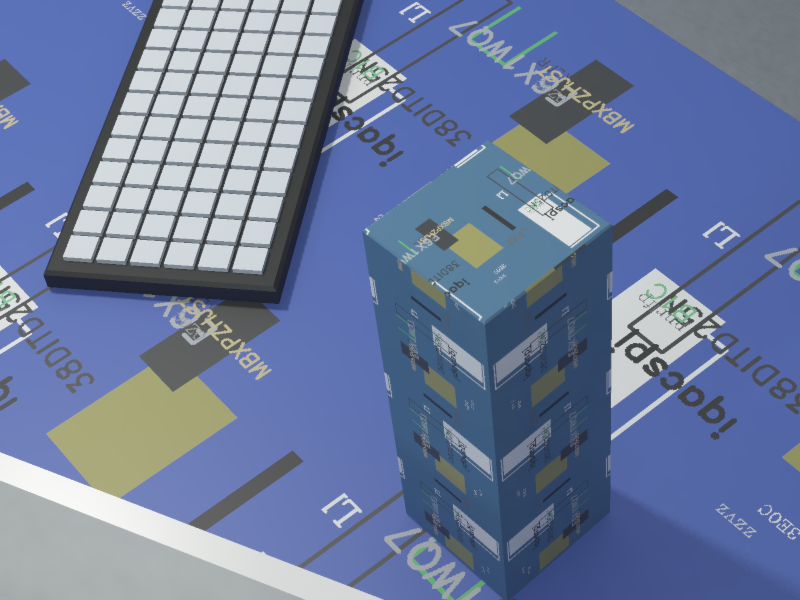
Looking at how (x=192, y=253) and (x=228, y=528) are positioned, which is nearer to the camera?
(x=228, y=528)

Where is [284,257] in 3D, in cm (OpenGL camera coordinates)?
(-6.2, 2.3, -90.3)

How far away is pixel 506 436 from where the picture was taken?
2.227ft

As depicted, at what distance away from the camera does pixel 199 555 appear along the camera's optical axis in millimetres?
659

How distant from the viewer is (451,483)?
2.416 feet

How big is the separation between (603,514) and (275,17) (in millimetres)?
401

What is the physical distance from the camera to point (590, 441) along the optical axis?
0.737 metres

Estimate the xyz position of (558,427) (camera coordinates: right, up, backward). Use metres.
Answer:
(0.066, -0.053, -0.707)

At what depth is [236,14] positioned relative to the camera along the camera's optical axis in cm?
103.1

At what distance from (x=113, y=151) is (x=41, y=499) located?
0.322 meters

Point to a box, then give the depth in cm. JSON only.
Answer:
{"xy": [497, 362], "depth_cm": 64.0}

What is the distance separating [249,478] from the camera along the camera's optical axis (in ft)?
2.714

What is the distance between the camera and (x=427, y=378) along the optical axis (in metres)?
0.689

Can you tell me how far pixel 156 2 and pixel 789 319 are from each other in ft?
1.454

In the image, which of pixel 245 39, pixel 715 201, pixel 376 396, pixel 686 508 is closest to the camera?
pixel 686 508

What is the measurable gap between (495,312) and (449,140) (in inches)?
14.18

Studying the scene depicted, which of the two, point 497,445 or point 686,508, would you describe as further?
point 686,508

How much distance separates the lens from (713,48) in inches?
78.35
